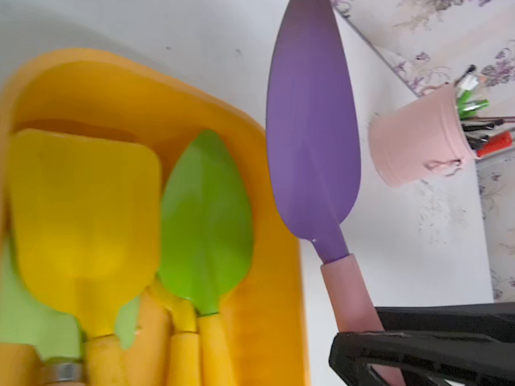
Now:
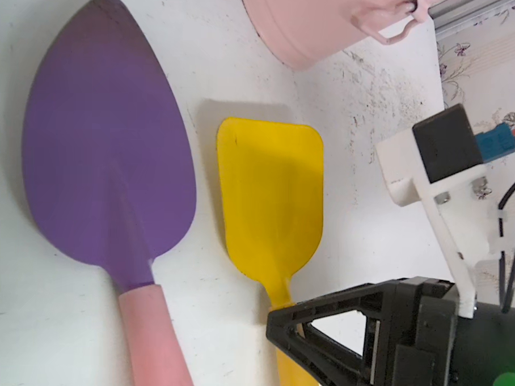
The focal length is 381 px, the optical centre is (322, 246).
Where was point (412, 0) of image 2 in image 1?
[458, 160]
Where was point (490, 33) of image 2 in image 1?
out of view
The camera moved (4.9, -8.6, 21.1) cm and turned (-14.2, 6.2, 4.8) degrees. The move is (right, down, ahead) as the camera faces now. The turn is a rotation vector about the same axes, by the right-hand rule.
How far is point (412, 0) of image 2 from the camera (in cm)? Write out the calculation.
Match in image 1: (458, 160)
Lens distortion: small, but non-square pixels can throw off triangulation
Depth by eye ≈ 22.0 cm
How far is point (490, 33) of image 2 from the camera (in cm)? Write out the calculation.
Match in image 1: out of view, so can't triangulate
Depth by eye ≈ 63.9 cm
